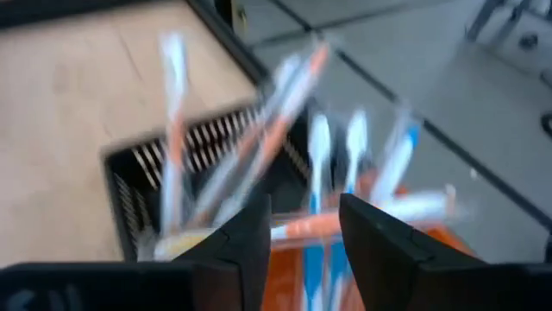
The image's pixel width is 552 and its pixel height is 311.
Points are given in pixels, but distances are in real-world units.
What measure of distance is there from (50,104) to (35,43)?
139 millimetres

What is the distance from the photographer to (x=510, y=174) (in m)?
1.330

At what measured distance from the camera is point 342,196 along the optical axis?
0.340ft

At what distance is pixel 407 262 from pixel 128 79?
0.369 meters

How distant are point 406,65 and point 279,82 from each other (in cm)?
191.4

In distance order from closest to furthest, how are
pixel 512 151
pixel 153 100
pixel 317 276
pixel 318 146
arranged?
pixel 317 276 < pixel 318 146 < pixel 153 100 < pixel 512 151

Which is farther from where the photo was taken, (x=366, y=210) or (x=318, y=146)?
(x=318, y=146)

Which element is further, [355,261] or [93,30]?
[93,30]

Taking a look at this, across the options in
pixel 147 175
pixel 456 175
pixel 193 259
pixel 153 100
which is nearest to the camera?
pixel 193 259

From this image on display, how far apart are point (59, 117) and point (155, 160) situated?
0.161m

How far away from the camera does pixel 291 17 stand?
87.12 inches

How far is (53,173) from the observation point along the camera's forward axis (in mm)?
253

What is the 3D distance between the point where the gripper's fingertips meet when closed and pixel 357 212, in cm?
2.6

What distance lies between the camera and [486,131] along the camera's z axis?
1.501 metres

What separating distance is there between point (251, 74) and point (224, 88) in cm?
3.7

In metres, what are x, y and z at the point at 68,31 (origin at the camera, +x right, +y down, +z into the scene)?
(-0.299, -0.180, 0.398)

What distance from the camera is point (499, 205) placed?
3.998 feet

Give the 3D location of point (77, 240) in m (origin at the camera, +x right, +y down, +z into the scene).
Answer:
(-0.157, 0.065, 0.217)

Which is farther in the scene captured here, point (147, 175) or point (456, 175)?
point (456, 175)

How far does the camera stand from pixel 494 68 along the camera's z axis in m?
1.879

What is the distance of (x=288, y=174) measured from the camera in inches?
10.34

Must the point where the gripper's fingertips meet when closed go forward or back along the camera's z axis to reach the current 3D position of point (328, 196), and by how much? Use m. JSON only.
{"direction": "forward", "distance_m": 0.066}

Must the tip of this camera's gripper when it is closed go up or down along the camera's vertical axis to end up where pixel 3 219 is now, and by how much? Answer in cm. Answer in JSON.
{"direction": "down", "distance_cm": 3.2}

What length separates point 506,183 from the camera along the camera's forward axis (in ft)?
4.242

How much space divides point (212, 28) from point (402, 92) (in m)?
1.544

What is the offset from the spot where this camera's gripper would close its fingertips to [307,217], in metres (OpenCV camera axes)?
(0.008, 0.017, 0.058)

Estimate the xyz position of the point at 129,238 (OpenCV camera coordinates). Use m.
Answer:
(-0.088, 0.048, 0.166)
